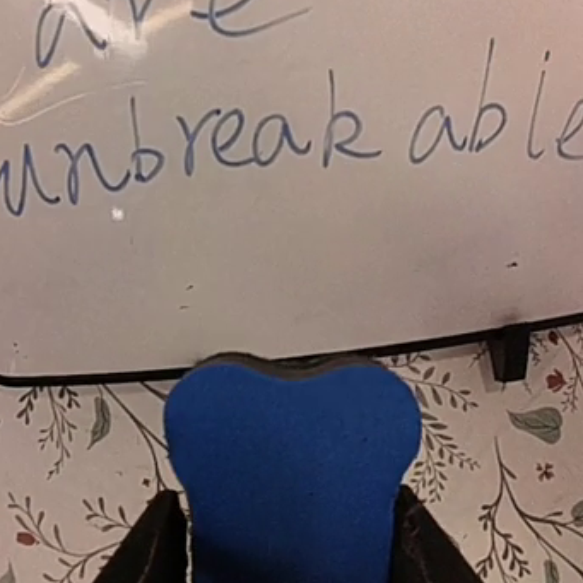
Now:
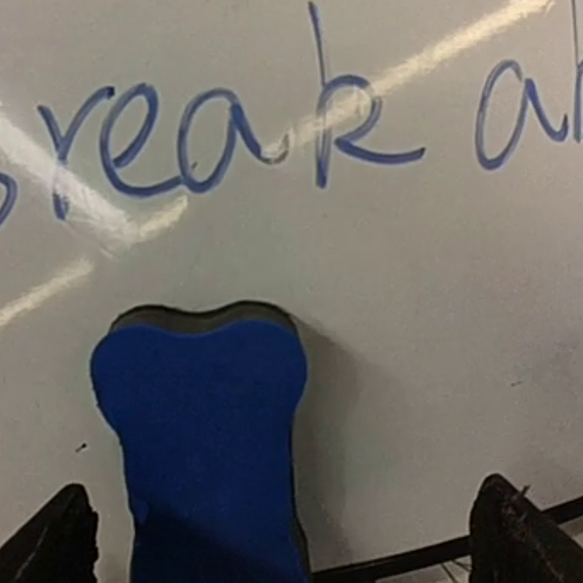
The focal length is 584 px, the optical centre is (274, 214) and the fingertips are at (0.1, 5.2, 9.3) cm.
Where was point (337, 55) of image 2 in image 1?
[342, 99]
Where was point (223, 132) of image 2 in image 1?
[277, 137]
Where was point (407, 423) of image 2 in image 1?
[354, 284]
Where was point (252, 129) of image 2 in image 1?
[292, 136]
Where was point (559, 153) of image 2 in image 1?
[458, 157]
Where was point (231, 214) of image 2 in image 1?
[278, 179]
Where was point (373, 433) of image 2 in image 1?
[336, 288]
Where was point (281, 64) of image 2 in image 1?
[312, 102]
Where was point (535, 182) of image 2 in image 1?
[441, 172]
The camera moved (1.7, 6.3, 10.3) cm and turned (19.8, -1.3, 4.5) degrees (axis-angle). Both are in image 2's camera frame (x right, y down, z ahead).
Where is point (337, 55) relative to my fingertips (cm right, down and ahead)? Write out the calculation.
In image 1: (342, 99)
Lens distortion: small
With the camera's turn undone = (342, 99) rotated by (-19.8, 1.3, -4.5) degrees = (354, 297)
Parallax in y = 297 - 55 = 242 px
Pixels from centre = 297 - 214 = 83 px
Depth = (focal length * move down - pixels from centre * move ahead) / parallax = (584 * 6.3 - 83 * 10.3) / 242 = (3679.2 - 854.9) / 242 = 2824.3 / 242 = 11.7 cm
Right of the camera = (x - centre x) * depth / focal length = (337 - 274) * 11.7 / 584 = 1.3 cm
Down from the camera = (y - centre y) * depth / focal length = (55 - 214) * 11.7 / 584 = -3.2 cm
From the fingertips = (right, down, depth) - fingertips = (1.3, -3.2, 11.7) - (0.1, 5.2, 9.3) = (1.2, -8.4, 2.4) cm
If I closed now, would that point be between the fingertips? no
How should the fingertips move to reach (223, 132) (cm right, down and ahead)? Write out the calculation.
In image 1: (277, 137)
Lens distortion: small
With the camera's turn undone = (277, 137) rotated by (-19.8, 1.3, -4.5) degrees = (292, 340)
Parallax in y = 340 - 132 = 208 px
Pixels from centre = 340 - 214 = 126 px
Depth = (focal length * move down - pixels from centre * move ahead) / parallax = (584 * 6.3 - 126 * 10.3) / 208 = (3679.2 - 1297.8) / 208 = 2381.4 / 208 = 11.4 cm
Right of the camera = (x - centre x) * depth / focal length = (223 - 274) * 11.4 / 584 = -1.0 cm
Down from the camera = (y - centre y) * depth / focal length = (132 - 214) * 11.4 / 584 = -1.6 cm
From the fingertips = (right, down, depth) - fingertips = (-1.0, -1.6, 11.4) - (0.1, 5.2, 9.3) = (-1.1, -6.8, 2.1) cm
If I closed now, would that point be between the fingertips? no
